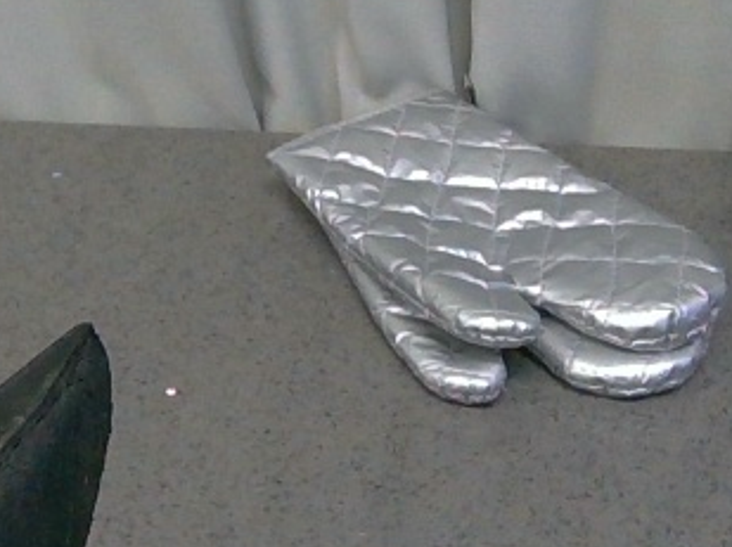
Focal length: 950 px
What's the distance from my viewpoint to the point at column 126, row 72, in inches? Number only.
27
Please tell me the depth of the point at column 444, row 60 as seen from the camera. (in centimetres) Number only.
64
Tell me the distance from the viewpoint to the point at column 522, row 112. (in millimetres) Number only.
658
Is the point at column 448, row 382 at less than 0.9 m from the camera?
Yep
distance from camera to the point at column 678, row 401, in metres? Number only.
0.49
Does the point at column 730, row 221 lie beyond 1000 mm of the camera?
Nope
